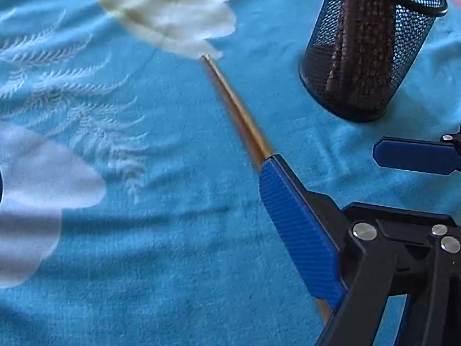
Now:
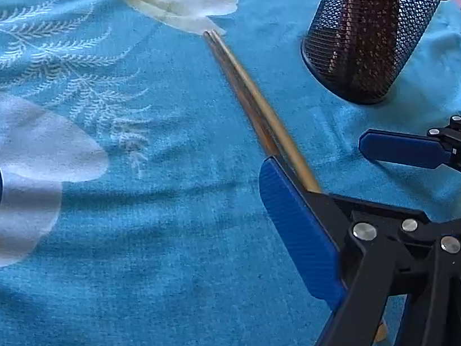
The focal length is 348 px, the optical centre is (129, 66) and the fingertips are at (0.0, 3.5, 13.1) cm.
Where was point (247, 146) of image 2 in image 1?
[240, 170]
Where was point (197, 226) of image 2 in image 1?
[190, 250]
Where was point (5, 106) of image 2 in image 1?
[7, 135]
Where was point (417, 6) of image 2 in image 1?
[412, 24]
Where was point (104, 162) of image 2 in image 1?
[102, 189]
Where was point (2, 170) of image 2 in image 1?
[3, 180]
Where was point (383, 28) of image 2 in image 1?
[379, 46]
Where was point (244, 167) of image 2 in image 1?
[237, 191]
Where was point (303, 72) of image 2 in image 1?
[300, 92]
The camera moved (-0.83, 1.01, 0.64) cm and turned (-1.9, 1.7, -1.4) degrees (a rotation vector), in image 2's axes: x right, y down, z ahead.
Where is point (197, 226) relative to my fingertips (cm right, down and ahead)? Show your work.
In image 1: (190, 250)
Lens distortion: noticeable, but triangulation still works here
Corrected for the turn = (190, 250) rotated by (1.9, -1.7, 1.4) degrees = (174, 236)
Shift in x = 174 − 197 = -23 px
Pixels from centre = 174 − 129 = 45 px
Depth = (focal length × move right − pixels from centre × move ahead) / shift = (348 × (-0.83) − 45 × 0.64) / (-23) = (-288.84 − 28.8) / (-23) = -317.64 / (-23) = 13.8 cm
Right of the camera ≈ 2.9 cm
Down from the camera ≈ 7.0 cm
From the fingertips = (right, down, depth) − fingertips = (2.9, 7.0, 13.8) − (0.0, 3.5, 13.1) = (2.9, 3.5, 0.7) cm
Between the fingers? no
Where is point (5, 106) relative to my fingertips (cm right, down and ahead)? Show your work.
In image 1: (7, 135)
Lens distortion: too large to triangulate
Depth ≈ 18.3 cm
Right of the camera ≈ -6.9 cm
Down from the camera ≈ 2.2 cm
From the fingertips = (right, down, depth) − fingertips = (-6.9, 2.2, 18.3) − (0.0, 3.5, 13.1) = (-6.9, -1.3, 5.2) cm
Between the fingers? no
